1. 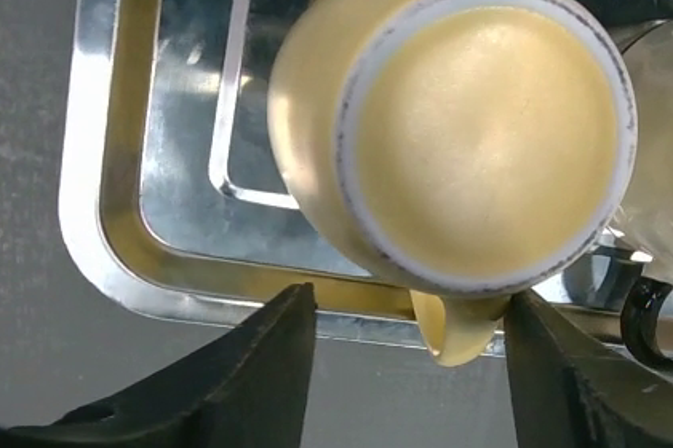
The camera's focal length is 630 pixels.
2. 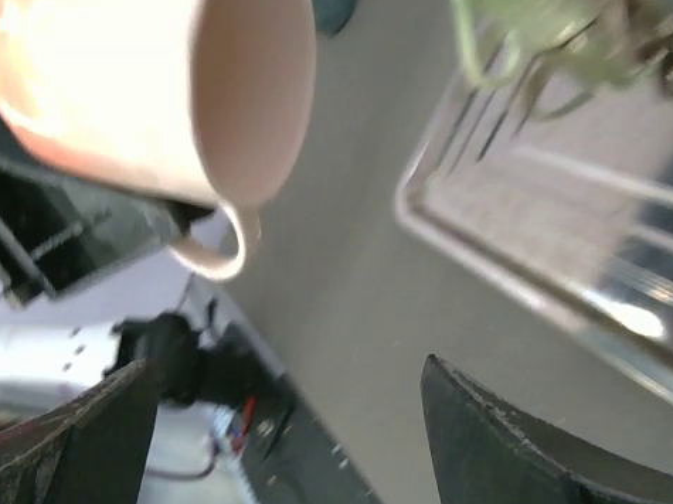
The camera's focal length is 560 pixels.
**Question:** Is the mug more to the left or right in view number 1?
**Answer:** Right

